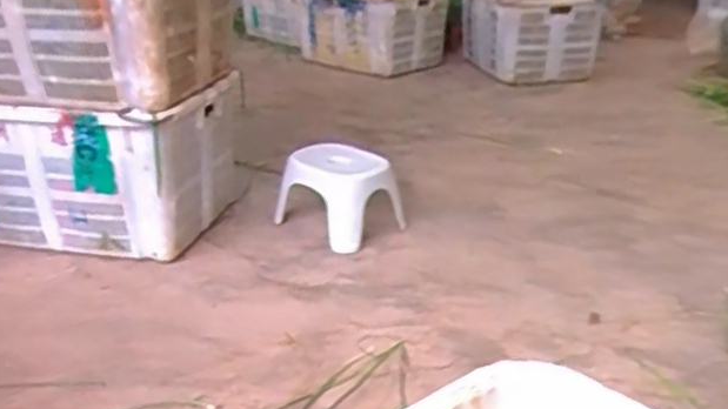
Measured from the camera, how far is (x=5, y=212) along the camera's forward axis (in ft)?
5.24

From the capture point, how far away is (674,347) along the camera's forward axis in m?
1.39

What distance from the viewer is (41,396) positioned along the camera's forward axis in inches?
47.09

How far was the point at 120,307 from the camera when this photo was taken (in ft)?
4.84

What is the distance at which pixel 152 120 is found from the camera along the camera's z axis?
58.30 inches

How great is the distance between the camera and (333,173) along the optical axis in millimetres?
1755

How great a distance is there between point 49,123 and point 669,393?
126.7 cm

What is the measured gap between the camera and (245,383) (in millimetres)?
1257

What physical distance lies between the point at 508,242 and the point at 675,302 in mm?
371

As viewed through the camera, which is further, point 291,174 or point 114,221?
point 291,174

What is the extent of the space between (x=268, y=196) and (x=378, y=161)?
36.7 cm

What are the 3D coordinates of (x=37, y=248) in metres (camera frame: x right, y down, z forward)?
(-0.730, 0.098, 1.610)

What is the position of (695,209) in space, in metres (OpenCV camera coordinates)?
(0.857, 0.015, 1.965)

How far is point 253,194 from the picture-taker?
77.57 inches

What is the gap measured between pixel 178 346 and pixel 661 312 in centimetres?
94.8

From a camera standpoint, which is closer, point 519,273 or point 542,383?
point 542,383

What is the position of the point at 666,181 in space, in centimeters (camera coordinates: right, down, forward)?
(85.4, -6.4, 214.7)

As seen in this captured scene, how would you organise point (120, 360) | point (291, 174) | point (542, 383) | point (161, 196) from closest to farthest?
point (542, 383) < point (120, 360) < point (161, 196) < point (291, 174)

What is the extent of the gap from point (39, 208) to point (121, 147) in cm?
26.1

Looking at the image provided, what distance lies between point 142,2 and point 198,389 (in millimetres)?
773

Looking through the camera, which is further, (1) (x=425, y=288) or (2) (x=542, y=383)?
(1) (x=425, y=288)

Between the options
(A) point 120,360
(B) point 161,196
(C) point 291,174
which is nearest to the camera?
(A) point 120,360

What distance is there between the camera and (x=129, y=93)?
1499 millimetres
